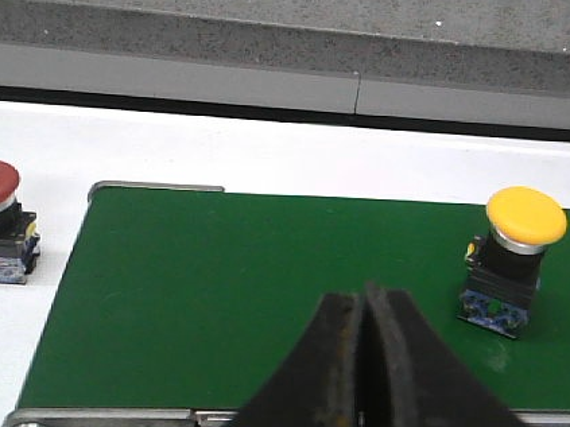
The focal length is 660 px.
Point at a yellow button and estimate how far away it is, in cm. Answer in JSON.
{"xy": [527, 216], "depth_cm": 32.7}
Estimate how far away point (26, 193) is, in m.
0.493
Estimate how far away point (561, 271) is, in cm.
39.9
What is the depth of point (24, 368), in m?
0.384
